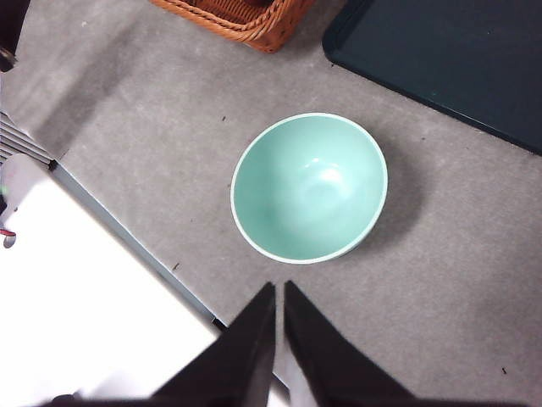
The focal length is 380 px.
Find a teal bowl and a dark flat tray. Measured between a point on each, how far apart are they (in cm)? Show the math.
Teal bowl: at (309, 187), depth ≈ 33.9 cm
Dark flat tray: at (449, 59), depth ≈ 33.2 cm
Gap across the image ≈ 16.3 cm
Depth gap = 33.9 − 33.2 = 0.7 cm
Total distance = √(gap across the image² + depth gap²) = √(16.3² + 0.7²) = 16.3 cm
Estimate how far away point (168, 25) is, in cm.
47.1
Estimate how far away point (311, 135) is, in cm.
32.2
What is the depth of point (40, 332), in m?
0.385
